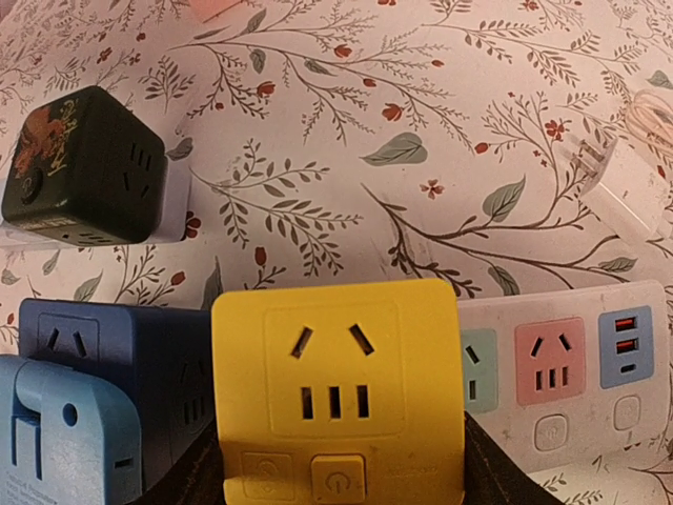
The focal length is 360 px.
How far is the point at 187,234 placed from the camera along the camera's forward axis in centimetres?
18.6

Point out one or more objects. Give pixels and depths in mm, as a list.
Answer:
- blue cube plug (101, 363): 83 mm
- white power strip (573, 416): 115 mm
- yellow cube plug (337, 389): 76 mm

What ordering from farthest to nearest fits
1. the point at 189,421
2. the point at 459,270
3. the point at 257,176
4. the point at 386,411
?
the point at 257,176 → the point at 459,270 → the point at 189,421 → the point at 386,411

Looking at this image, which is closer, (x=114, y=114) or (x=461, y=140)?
(x=114, y=114)

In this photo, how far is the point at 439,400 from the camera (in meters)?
0.073

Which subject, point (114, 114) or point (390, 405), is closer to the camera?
point (390, 405)

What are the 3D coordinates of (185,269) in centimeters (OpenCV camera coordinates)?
(-8.2, 1.1, 18.1)

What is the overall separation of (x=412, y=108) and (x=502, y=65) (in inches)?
2.75

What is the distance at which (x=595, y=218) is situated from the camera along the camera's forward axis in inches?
6.38

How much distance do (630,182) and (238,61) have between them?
24.1 centimetres

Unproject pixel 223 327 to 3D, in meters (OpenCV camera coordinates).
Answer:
(-0.027, 0.018, 0.081)

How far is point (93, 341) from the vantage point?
0.277ft

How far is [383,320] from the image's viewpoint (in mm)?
79

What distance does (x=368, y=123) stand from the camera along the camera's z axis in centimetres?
18.6

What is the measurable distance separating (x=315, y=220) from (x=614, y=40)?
264mm

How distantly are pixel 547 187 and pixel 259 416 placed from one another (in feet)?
0.576

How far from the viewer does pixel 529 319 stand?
129 millimetres

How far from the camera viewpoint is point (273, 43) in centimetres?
20.7
